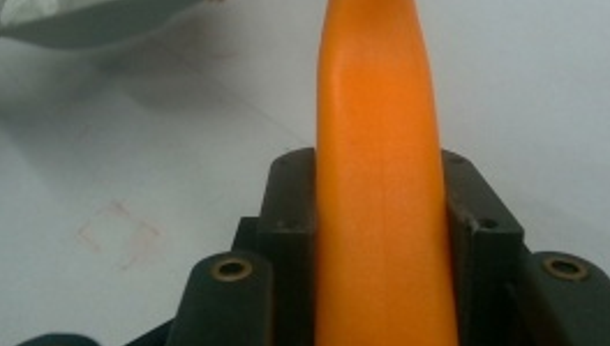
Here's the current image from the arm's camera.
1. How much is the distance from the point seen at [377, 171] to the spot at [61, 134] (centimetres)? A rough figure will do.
29 cm
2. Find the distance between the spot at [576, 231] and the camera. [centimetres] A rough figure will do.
20 cm
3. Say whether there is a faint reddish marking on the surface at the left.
Yes, there is.
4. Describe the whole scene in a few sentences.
A smooth, elongated orange object is held upright in the view between two dark gripper jaws. Behind it is a pale, mostly bare surface, and part of a greyish item with a curved edge shows in the top left corner.
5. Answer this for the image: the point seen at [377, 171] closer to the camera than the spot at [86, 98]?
yes
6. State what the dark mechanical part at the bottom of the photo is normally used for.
It is normally used for grasping and holding objects.
